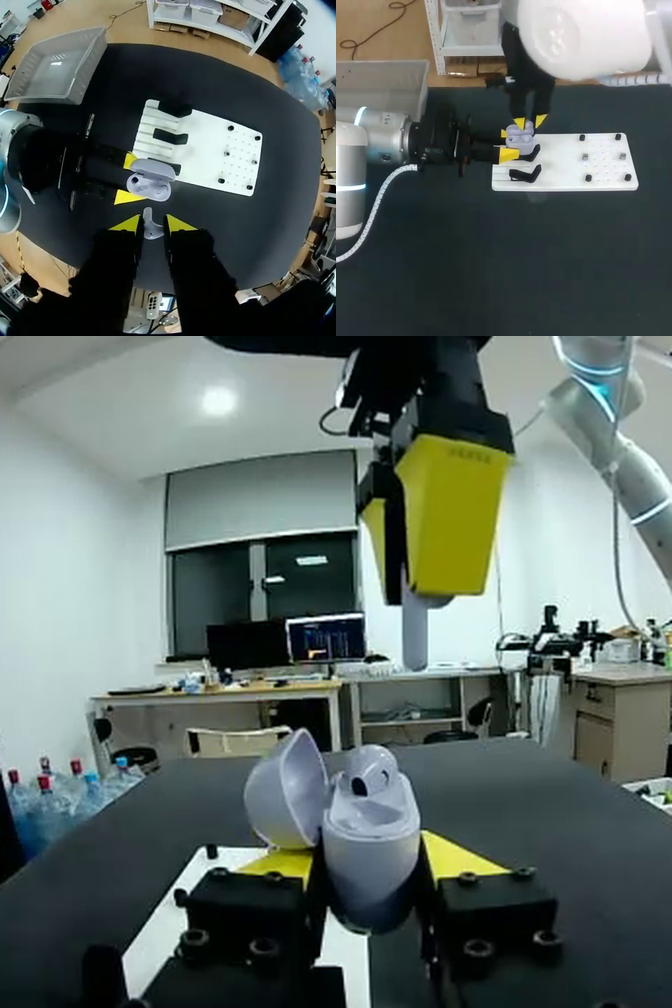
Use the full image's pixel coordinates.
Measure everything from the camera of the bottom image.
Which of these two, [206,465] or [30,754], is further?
[206,465]

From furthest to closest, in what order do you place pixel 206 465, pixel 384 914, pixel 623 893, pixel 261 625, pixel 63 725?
pixel 206 465
pixel 261 625
pixel 63 725
pixel 623 893
pixel 384 914

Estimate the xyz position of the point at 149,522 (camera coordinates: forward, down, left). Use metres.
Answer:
(3.055, -1.251, 1.586)

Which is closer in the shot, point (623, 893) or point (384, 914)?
point (384, 914)

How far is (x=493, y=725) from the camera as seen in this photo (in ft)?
8.65

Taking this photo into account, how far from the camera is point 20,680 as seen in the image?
1766 millimetres

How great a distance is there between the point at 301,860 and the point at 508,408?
298.7 centimetres

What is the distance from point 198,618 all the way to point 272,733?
2.03 meters

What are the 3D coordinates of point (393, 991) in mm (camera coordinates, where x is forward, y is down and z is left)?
(179, 180, -28)

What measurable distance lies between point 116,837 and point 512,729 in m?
2.60

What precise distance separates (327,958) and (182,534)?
3.41 m

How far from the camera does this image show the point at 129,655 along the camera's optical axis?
9.768 feet

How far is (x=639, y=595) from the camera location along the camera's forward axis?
106.68 inches

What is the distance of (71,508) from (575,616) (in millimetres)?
3686

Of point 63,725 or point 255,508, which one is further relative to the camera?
point 255,508

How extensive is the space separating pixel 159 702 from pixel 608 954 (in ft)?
7.95

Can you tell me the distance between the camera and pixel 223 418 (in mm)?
2271

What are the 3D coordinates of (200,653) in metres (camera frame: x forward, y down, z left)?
(3.212, -0.152, 1.101)

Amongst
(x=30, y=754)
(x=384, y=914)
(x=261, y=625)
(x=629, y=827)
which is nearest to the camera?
(x=384, y=914)

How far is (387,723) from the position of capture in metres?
2.52

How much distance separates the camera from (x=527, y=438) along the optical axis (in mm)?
2539

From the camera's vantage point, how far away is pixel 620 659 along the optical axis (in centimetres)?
218.5

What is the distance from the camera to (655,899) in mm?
195
